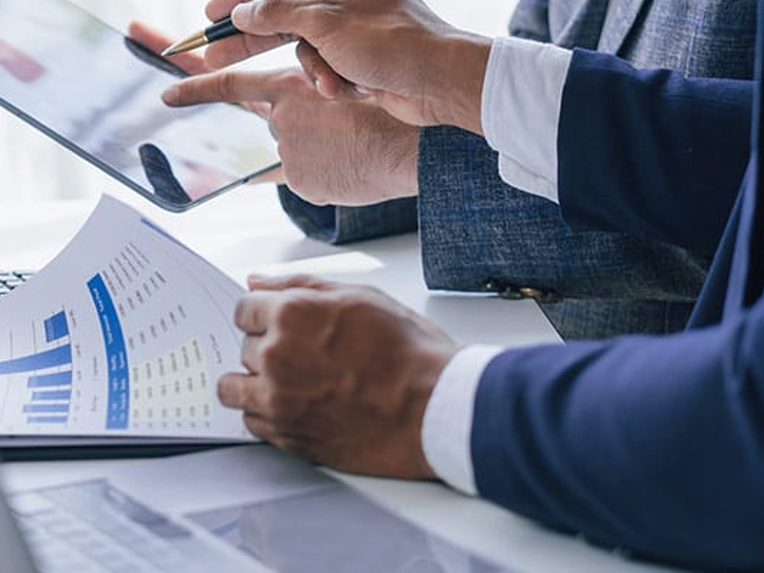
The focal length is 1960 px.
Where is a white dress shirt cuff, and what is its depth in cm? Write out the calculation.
Position in the image: (524, 111)
Edges: (522, 39), (527, 191)
Size in pixels = sqrt((527 - 522)^2 + (191 - 39)^2) = 152 px
Physical size: about 9.9 cm
Depth = focal length * physical size / size in pixels = 1960 * 9.9 / 152 = 127.7 cm
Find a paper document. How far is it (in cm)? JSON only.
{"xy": [104, 339], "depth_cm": 110.4}
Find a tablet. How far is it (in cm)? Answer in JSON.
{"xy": [86, 89], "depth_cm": 135.3}
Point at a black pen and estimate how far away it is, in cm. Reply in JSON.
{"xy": [231, 30], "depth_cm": 138.0}
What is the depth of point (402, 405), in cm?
99.8
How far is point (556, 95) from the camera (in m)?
1.249
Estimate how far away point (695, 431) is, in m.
0.912
